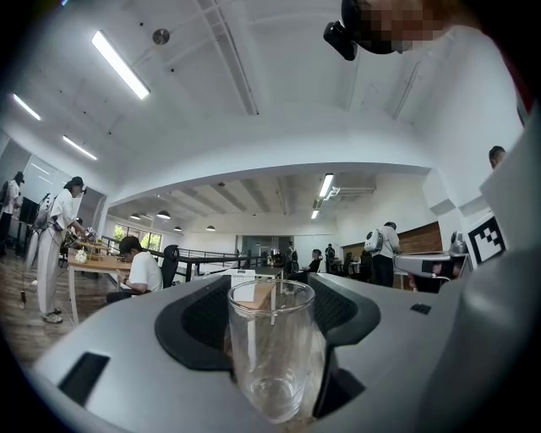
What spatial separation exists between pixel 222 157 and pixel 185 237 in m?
8.163

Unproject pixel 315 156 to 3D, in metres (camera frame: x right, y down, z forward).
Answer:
(0.566, -0.683, 1.438)

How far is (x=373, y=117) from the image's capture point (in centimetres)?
145.8

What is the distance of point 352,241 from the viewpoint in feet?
15.605

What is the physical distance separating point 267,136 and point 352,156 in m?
1.213

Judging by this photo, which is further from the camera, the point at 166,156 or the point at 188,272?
the point at 166,156

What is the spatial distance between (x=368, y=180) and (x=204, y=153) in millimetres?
4496

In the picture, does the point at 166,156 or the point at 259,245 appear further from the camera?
the point at 259,245

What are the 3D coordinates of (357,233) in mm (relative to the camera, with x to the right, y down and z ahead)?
(3398, 829, 4278)

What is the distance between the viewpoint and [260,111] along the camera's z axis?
197.1 cm

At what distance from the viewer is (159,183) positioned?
1.985m

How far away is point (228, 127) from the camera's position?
2023mm

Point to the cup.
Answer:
[272, 351]

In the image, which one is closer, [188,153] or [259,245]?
[188,153]

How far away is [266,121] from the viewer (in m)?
1.851

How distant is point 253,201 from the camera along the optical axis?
664.1 cm

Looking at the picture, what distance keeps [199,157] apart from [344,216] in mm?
6198

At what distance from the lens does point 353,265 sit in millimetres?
3479
